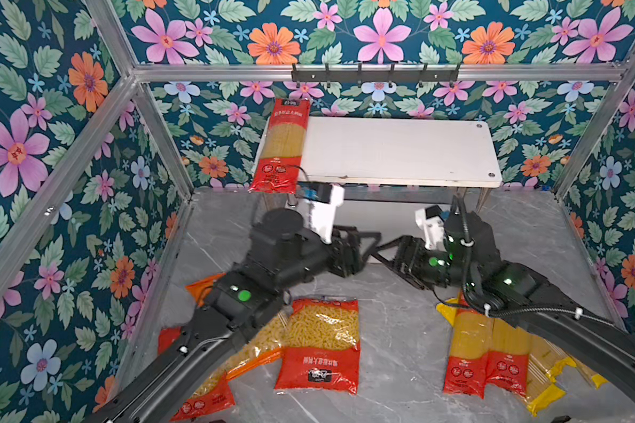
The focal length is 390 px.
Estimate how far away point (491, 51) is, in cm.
92.5
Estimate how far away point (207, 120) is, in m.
1.075
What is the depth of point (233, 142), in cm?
113.3
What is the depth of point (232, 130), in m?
1.104
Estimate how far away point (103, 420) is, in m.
0.406
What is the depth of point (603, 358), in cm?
47.2
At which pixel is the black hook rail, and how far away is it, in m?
(327, 77), 0.938 m
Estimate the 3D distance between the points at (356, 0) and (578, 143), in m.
0.745
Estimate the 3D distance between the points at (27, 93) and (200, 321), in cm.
55.3
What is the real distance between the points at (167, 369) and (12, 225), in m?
0.440
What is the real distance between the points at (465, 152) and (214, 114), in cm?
67.1
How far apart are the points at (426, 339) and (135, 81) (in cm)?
93.7
